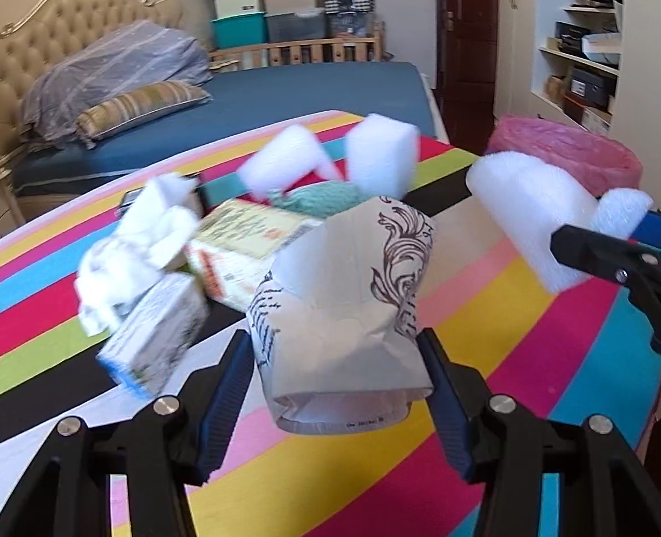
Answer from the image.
Prompt: If you stretched a string from the spot at pixel column 255, row 394 straight to the crumpled paper bag at pixel column 342, row 309, how long would it be?
Response: Approx. 112 mm

Prompt: How much further from the lens than the crumpled paper bag at pixel column 342, row 309 is the spot at pixel column 382, row 57?
Response: Approx. 2886 mm

Prompt: Farther one, the spot at pixel column 371, row 451 or the spot at pixel column 303, row 0?
Response: The spot at pixel column 303, row 0

Prompt: what is distance of the spot at pixel column 297, row 79 to the camera
Response: Approx. 1558 mm

Prompt: Camera-to-spot at pixel column 370, row 509 range?
Response: Approx. 130 mm

